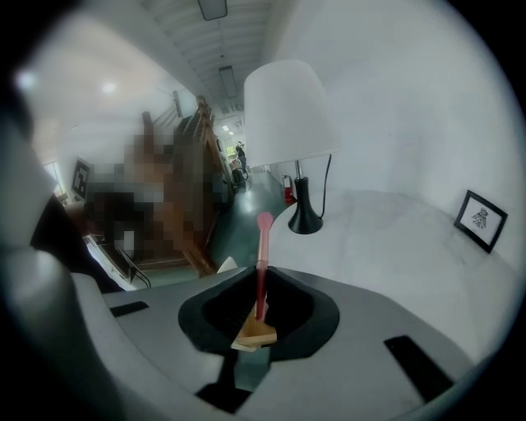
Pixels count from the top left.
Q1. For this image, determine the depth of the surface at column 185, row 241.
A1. around 90 cm

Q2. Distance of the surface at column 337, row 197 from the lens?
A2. around 43 cm

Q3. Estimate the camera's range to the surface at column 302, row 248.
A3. around 27 cm

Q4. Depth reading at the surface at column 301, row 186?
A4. around 29 cm

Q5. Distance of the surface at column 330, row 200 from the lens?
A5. around 42 cm

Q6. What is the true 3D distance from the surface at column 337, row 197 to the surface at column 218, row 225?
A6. around 199 cm

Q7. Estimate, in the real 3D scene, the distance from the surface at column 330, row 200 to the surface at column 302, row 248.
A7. around 25 cm

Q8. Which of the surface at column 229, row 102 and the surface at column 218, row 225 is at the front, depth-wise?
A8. the surface at column 218, row 225

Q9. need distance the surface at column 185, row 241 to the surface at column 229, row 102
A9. around 376 cm

